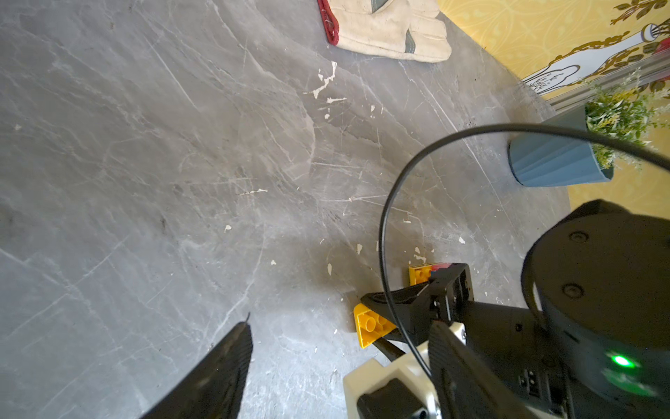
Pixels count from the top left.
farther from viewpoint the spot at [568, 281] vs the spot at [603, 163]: spot at [603, 163]
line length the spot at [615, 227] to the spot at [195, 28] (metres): 0.33
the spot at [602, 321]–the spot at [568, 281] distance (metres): 0.02
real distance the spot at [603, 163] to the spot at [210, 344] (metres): 0.59
